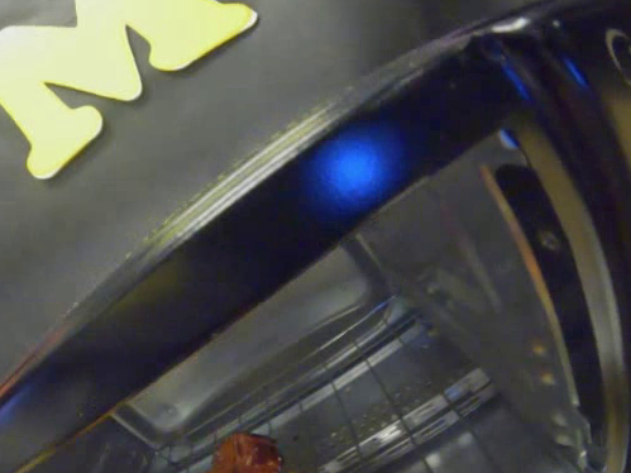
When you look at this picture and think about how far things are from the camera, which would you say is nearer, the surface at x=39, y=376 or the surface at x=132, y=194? surface at x=39, y=376
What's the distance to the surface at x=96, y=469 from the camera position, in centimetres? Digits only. 19.5
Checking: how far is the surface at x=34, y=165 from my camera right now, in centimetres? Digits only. 40.7
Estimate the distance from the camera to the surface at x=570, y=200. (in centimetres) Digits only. 6.4
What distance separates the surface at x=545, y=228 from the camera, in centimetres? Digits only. 7.8
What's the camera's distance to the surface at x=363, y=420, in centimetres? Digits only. 22.3
